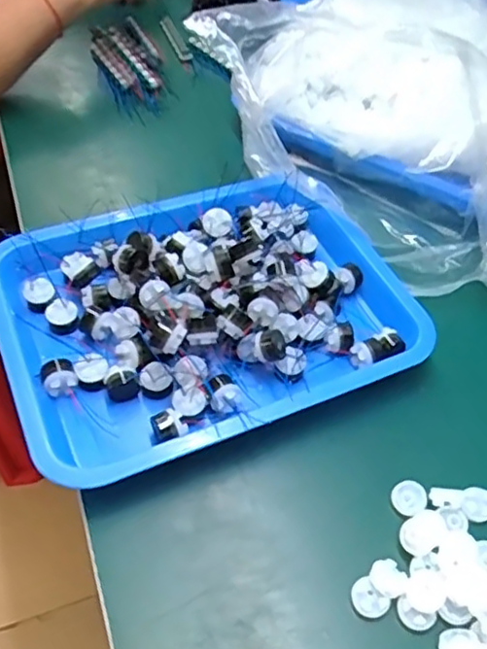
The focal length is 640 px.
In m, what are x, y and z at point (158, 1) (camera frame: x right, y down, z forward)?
(-0.116, -0.445, 0.878)

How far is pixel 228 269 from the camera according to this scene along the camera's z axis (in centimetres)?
45.9

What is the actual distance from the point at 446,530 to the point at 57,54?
2.043ft

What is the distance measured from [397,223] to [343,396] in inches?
8.47

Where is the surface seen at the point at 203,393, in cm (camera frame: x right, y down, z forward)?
(-2.6, 4.6, 42.4)

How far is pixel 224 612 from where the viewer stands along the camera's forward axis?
1.153 ft

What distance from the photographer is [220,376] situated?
42.7cm

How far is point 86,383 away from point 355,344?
189mm

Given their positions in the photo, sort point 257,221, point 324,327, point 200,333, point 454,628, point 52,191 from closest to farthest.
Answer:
point 454,628, point 200,333, point 324,327, point 257,221, point 52,191

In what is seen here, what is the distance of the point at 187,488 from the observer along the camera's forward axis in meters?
0.385

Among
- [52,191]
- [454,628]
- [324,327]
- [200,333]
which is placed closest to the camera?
[454,628]

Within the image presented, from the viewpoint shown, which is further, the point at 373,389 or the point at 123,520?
the point at 373,389

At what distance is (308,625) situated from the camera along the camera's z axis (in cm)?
35.0

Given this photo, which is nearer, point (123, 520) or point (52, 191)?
point (123, 520)

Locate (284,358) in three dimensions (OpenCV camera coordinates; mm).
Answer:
(29, 23, 442)

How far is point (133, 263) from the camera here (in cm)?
46.8

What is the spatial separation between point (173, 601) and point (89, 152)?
487mm

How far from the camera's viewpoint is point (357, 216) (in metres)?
0.574

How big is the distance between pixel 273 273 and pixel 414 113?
286 mm

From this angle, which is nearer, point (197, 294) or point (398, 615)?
point (398, 615)

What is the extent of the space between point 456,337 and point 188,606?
0.279 metres

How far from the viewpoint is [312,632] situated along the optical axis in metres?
0.348

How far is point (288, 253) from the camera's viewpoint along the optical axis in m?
0.519
